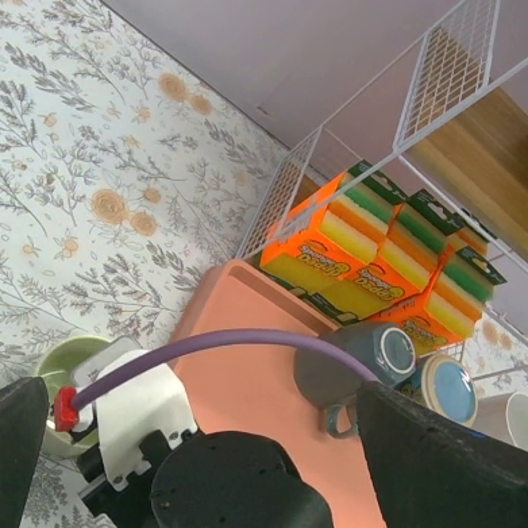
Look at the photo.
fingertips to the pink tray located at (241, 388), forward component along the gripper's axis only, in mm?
224
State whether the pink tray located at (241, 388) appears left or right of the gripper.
right
